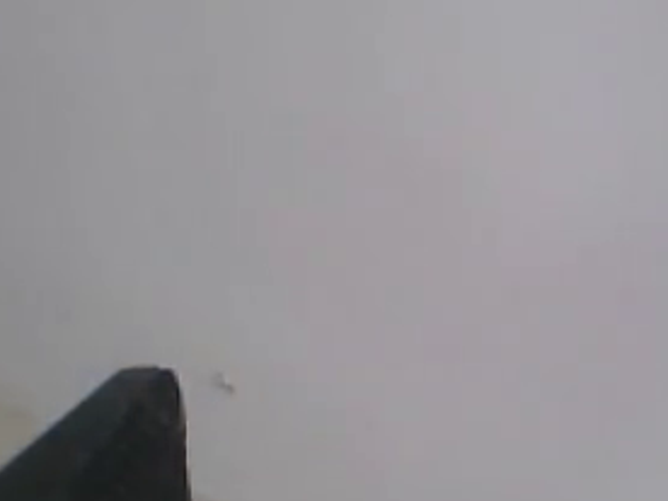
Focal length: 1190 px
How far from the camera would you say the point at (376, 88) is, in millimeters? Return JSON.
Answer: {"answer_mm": 747}
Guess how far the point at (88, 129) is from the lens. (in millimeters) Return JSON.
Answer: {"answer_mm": 889}
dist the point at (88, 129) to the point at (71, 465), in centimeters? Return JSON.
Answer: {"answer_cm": 81.3}
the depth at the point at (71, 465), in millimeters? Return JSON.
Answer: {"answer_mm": 98}
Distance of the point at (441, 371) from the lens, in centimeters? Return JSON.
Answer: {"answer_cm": 81.4}
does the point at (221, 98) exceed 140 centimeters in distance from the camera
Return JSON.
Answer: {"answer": false}
